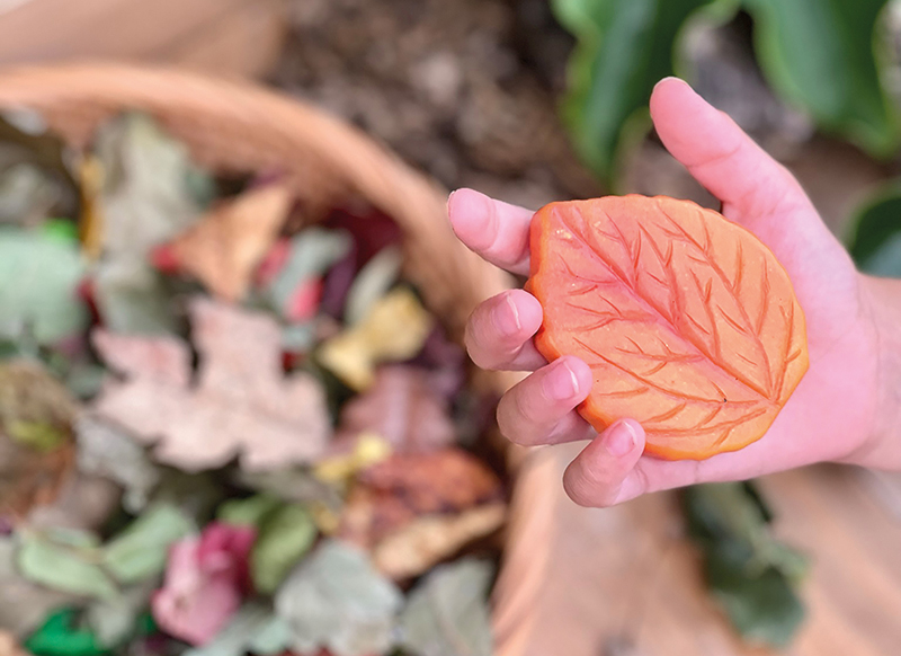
What width must the gripper clear to close on the leaf-shaped clay stamp? 5.3cm
Tell me the width of the green dried leaf at pixel [143, 186] in the real world. 3.5cm
